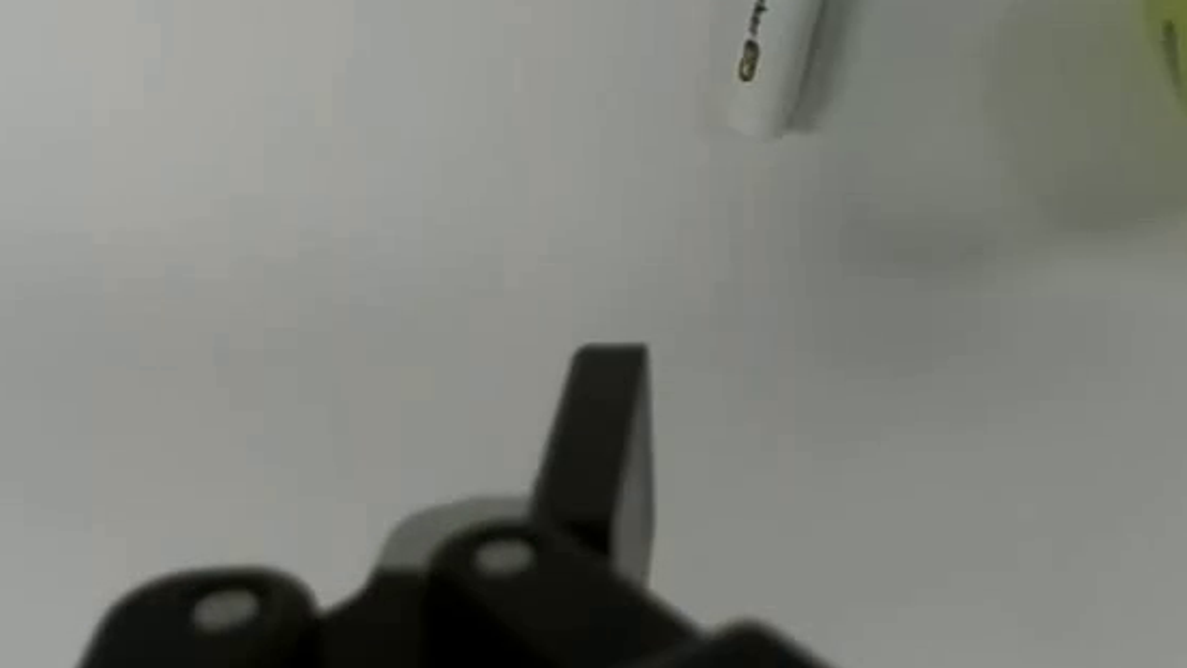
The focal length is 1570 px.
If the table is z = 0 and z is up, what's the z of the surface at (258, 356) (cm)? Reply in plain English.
It's 0.0 centimeters up.
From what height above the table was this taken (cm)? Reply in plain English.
It's 34.5 centimeters up.
